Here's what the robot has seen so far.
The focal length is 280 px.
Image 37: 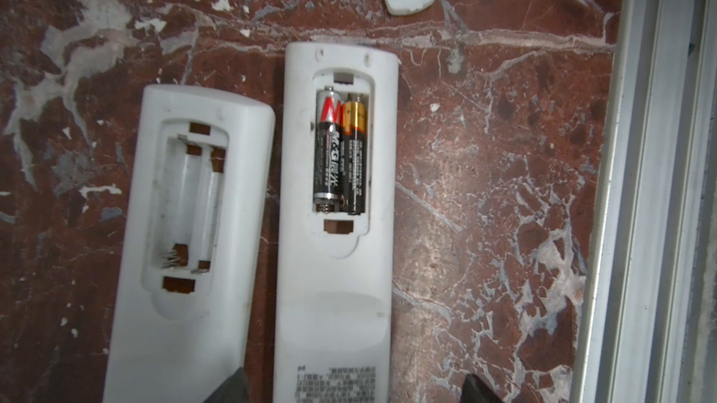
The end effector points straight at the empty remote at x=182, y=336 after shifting 6.4 cm to the left and 0.7 cm up.
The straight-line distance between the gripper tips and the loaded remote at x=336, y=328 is 2.4 cm.
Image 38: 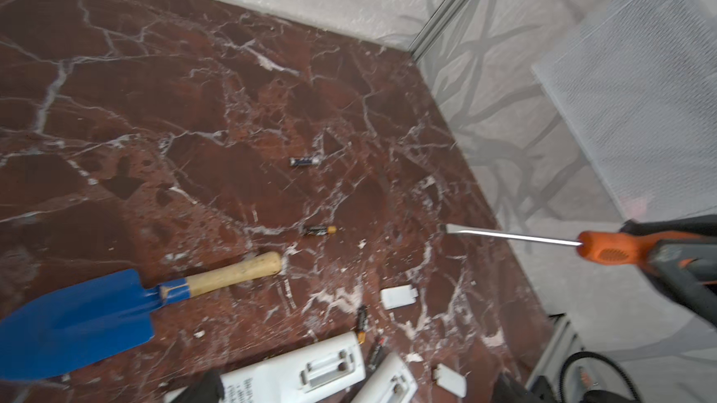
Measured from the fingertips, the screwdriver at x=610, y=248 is 20.1 cm away.
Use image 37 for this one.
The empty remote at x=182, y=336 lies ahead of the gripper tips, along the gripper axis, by 1.7 cm.
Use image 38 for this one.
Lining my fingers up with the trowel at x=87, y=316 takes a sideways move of 20.0 cm to the left.
